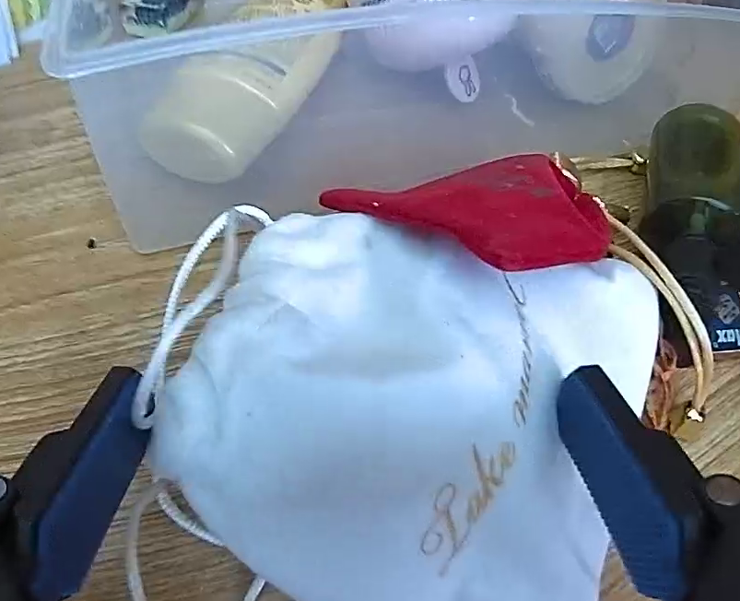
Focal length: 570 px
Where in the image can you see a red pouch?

(x=497, y=216)

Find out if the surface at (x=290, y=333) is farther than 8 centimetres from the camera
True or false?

true

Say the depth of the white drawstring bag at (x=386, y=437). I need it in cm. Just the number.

10.0

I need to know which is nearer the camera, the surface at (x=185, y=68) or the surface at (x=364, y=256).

surface at (x=185, y=68)

